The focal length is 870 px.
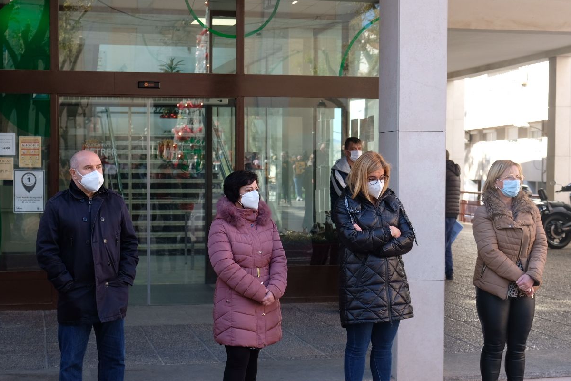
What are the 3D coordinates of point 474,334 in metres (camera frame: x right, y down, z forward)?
(1.94, 1.48, 9.03)

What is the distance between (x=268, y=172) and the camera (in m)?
11.1

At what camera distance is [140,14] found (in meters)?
10.6

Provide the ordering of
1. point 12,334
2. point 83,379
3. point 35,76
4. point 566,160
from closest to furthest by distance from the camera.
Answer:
1. point 83,379
2. point 12,334
3. point 35,76
4. point 566,160

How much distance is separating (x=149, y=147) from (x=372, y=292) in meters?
5.65

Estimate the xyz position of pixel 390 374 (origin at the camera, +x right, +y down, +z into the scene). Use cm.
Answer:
(80, 140, 661)

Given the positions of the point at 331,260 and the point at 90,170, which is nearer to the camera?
the point at 90,170

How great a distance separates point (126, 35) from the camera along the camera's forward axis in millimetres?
10593

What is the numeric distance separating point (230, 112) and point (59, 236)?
551 cm

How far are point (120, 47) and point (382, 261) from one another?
19.3ft

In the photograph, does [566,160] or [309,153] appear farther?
[566,160]

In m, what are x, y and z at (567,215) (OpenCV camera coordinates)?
(6.02, 0.53, 18.90)

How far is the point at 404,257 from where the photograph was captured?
684 centimetres

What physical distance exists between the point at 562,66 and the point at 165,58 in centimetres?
1457

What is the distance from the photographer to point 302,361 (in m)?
7.49

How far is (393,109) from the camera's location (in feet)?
22.4

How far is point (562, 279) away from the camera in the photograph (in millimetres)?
13728

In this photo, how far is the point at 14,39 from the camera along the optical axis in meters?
10.1

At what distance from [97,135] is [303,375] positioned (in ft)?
15.8

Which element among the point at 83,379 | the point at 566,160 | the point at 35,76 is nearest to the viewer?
the point at 83,379

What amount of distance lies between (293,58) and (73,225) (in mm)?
6017

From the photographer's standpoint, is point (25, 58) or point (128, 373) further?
point (25, 58)

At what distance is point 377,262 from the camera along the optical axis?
19.0 ft
